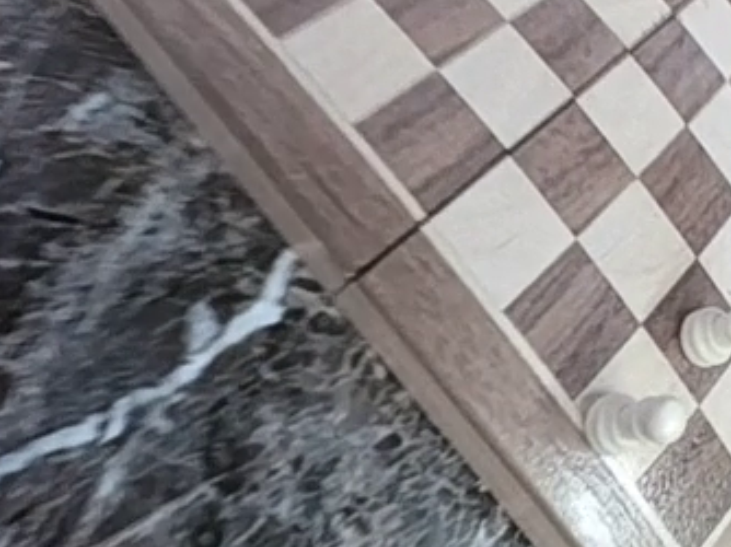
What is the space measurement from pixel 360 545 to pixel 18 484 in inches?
3.46

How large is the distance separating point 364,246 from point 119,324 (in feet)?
0.213

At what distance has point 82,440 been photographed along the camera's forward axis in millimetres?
173

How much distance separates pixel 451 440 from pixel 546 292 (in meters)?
0.045

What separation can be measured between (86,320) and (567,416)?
0.406 ft

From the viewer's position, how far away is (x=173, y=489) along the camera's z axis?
0.580 feet

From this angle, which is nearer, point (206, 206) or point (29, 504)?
point (29, 504)

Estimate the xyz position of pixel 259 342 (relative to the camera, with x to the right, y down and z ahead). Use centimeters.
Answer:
(-2.7, 1.8, 19.1)

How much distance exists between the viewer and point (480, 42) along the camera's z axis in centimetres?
20.2

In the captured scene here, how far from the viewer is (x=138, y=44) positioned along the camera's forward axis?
0.190m

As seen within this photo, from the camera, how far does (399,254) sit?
180 mm

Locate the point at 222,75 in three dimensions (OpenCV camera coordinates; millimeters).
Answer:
(-35, -49, 178)

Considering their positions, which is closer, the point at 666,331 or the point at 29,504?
the point at 29,504

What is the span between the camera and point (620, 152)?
206mm

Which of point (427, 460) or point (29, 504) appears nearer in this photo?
point (29, 504)

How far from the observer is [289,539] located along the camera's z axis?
182 mm

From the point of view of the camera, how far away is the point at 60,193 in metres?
0.186

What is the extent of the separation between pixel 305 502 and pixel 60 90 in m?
0.129

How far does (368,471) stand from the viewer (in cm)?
19.1

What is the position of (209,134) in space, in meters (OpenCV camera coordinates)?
(-0.040, -0.036, 0.189)
